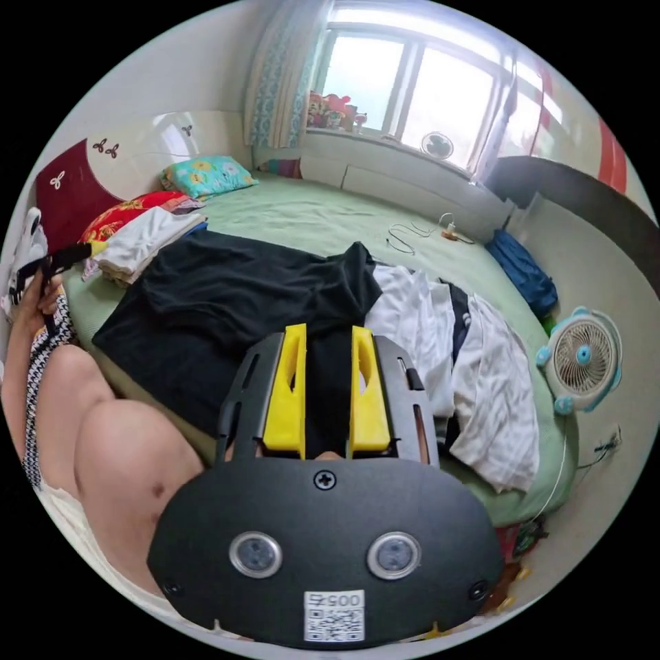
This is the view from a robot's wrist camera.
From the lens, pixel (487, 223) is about 40.3 in away.
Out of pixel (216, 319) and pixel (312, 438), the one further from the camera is pixel (216, 319).
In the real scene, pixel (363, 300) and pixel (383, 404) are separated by 9.4 in, point to point.
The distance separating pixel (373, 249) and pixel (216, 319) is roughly 18.7 in.
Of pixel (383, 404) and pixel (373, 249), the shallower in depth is pixel (383, 404).
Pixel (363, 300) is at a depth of 11.6 in.
